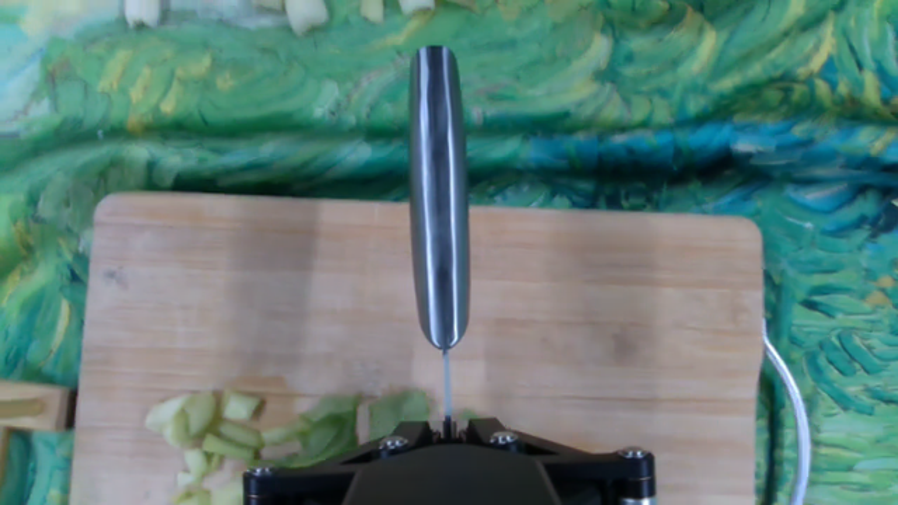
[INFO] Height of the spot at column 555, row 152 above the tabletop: 1.8 centimetres
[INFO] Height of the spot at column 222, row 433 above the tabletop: 1.5 centimetres
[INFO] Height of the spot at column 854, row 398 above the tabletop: 0.0 centimetres
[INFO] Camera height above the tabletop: 33.5 centimetres
